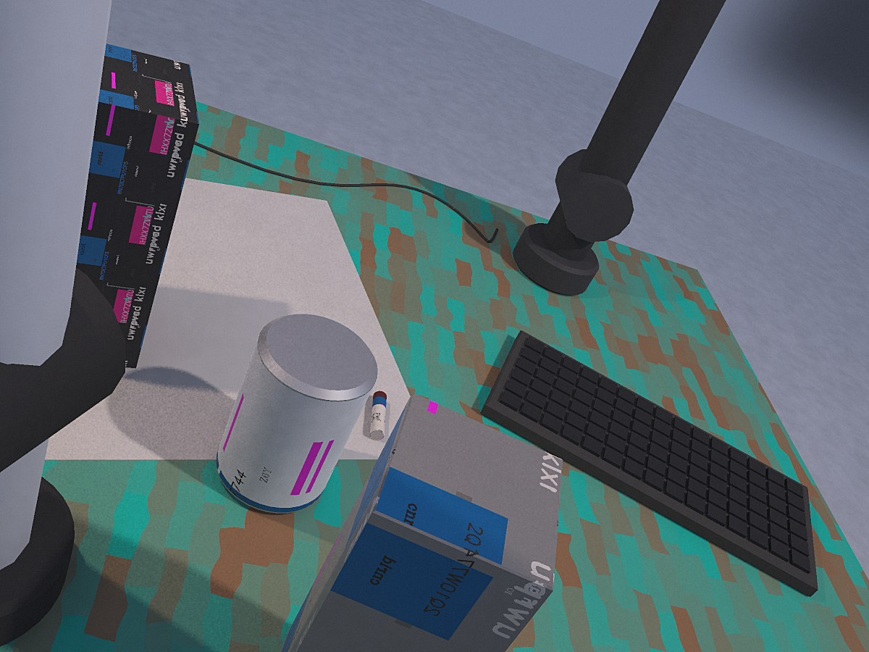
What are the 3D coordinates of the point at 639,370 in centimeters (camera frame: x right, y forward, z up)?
(20.5, 85.0, -4.5)

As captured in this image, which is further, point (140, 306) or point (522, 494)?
point (140, 306)

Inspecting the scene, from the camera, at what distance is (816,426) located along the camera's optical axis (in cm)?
283.8

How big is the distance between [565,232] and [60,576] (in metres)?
0.61

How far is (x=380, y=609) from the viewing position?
1.094 ft

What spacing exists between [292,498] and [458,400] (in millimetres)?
208

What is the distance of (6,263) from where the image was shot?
0.966 ft

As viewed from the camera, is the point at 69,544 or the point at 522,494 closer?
the point at 522,494

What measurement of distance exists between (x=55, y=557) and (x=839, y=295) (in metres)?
4.03

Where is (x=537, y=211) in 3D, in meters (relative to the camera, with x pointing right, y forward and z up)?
(0.401, 3.294, 0.446)

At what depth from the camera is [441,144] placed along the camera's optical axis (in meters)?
3.43

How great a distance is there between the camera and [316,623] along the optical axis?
345mm

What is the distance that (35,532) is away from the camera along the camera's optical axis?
0.43m

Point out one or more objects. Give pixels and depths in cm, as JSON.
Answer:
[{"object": "can", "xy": [295, 412], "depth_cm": 48.1}]

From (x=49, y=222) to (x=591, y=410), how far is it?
530mm

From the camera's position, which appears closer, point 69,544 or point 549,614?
point 69,544

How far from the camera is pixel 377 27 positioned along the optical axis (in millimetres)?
4240

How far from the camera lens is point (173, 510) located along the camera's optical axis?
0.51 m
